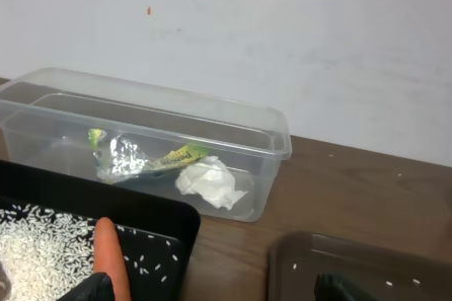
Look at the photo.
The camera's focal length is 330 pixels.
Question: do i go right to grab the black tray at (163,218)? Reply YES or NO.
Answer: NO

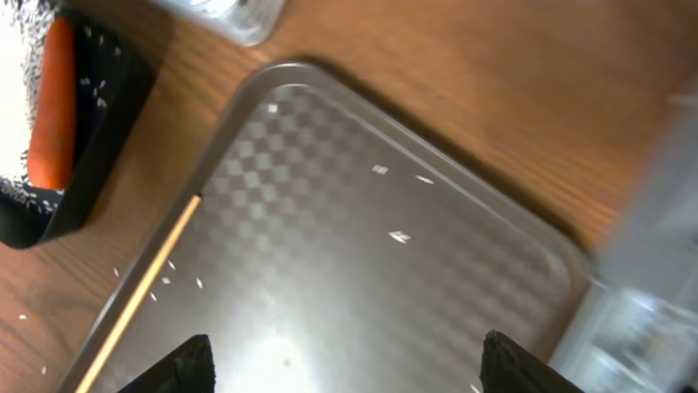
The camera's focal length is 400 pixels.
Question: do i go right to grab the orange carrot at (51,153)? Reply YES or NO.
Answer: NO

